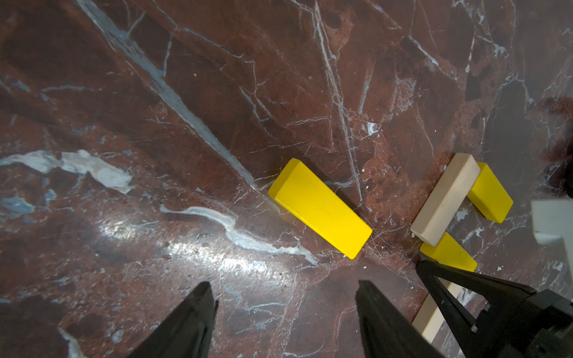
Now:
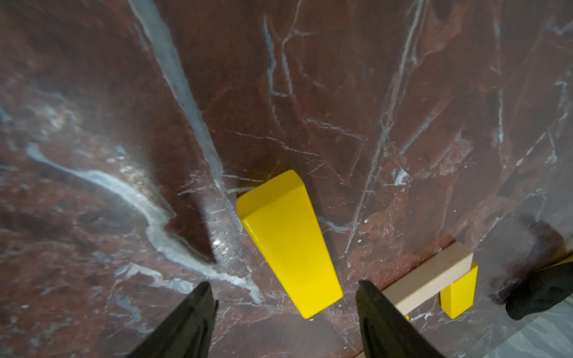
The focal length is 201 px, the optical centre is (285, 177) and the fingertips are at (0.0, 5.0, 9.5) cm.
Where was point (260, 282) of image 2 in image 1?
[308, 246]
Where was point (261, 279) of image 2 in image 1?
[308, 244]
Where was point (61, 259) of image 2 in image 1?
[189, 268]
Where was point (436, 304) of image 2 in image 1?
[480, 217]
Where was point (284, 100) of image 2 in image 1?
[268, 121]
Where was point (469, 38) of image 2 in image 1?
[362, 24]
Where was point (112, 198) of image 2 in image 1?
[203, 219]
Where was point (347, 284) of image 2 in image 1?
[378, 226]
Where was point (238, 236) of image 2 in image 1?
[279, 216]
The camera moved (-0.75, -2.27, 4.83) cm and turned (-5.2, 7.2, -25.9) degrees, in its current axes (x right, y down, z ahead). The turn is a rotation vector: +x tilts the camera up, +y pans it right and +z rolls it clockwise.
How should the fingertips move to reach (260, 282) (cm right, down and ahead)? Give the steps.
In image 1: (308, 246)
Lens distortion: small
Without the rotation = (308, 246) rotated by (5.2, -7.2, 25.9) degrees = (256, 224)
Shift in y = 224 - 282 = -58 px
Pixels from centre = 224 - 177 = 47 px
Depth = (focal length * move down - pixels from centre * move ahead) / shift = (201 * (-2.27) - 47 * 4.83) / (-58) = (-456.27 - 227.01) / (-58) = -683.28 / (-58) = 11.8 cm
Right of the camera: about -1.5 cm
Down from the camera: about 5.7 cm
Offset = (right, down, depth) - fingertips = (-1.5, 5.7, 11.8) - (0.0, 5.0, 9.5) = (-1.5, 0.7, 2.3) cm
Between the fingers? no
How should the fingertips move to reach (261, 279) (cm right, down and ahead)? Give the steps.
In image 1: (308, 244)
Lens distortion: small
Without the rotation = (308, 244) rotated by (5.2, -7.2, 25.9) degrees = (256, 223)
Shift in y = 223 - 279 = -56 px
Pixels from centre = 223 - 177 = 46 px
Depth = (focal length * move down - pixels from centre * move ahead) / shift = (201 * (-2.27) - 46 * 4.83) / (-56) = (-456.27 - 222.18) / (-56) = -678.45 / (-56) = 12.1 cm
Right of the camera: about -1.5 cm
Down from the camera: about 5.7 cm
Offset = (right, down, depth) - fingertips = (-1.5, 5.7, 12.1) - (0.0, 5.0, 9.5) = (-1.5, 0.7, 2.6) cm
Between the fingers? no
